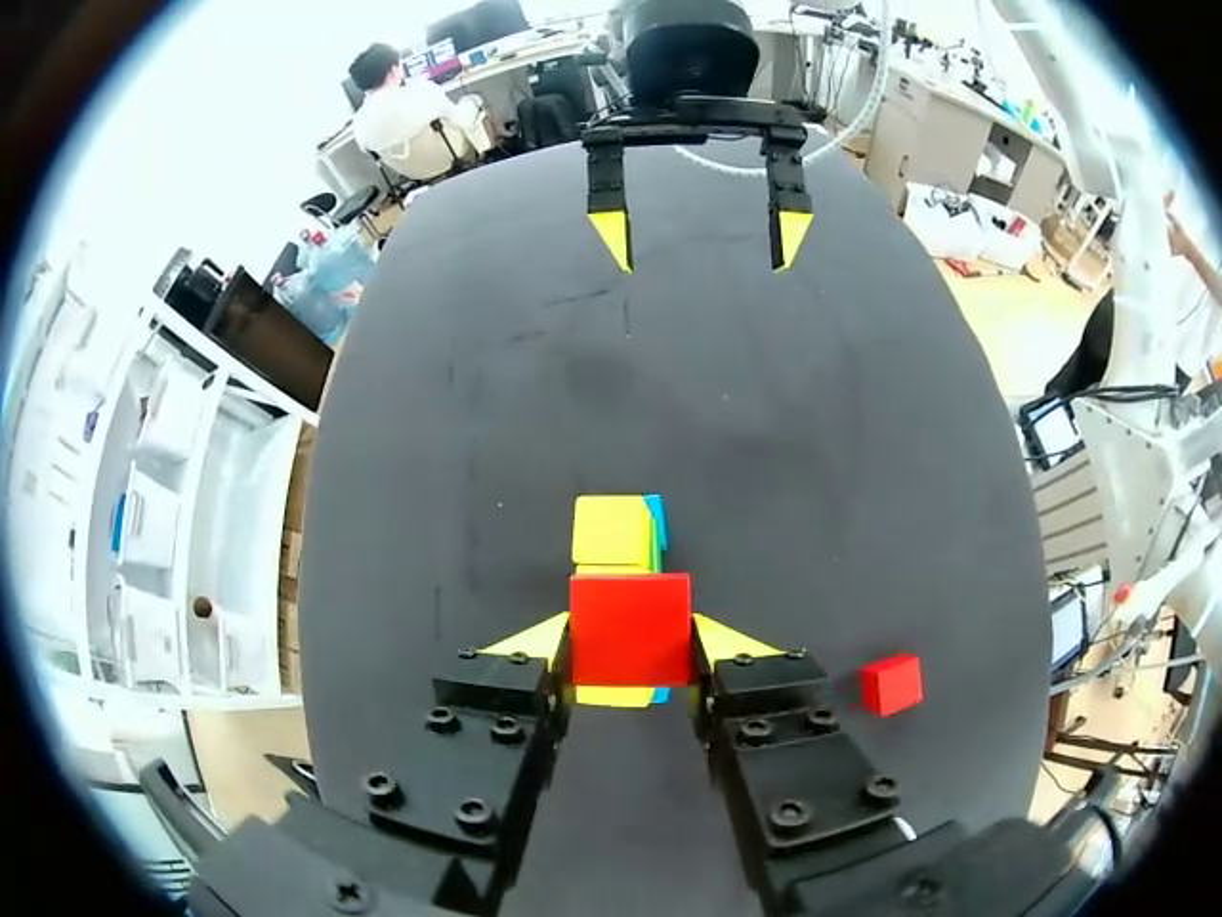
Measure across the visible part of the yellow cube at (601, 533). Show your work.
Actual span ≈ 3.5 cm
Edge pixels: (573, 533), (652, 533)
Span in pixels = 652 - 573 = 79 px
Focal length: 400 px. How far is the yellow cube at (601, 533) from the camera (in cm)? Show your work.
Distance from the camera = focal length · actual span / span in pixels = 400 · 3.5 / 79 = 17.7 cm
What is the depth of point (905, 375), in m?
0.270
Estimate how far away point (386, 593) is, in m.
0.272
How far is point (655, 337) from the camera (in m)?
0.312
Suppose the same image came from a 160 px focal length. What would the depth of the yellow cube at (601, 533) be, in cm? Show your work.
Distance from the camera = focal length · actual span / span in pixels = 160 · 3.5 / 79 = 7.1 cm
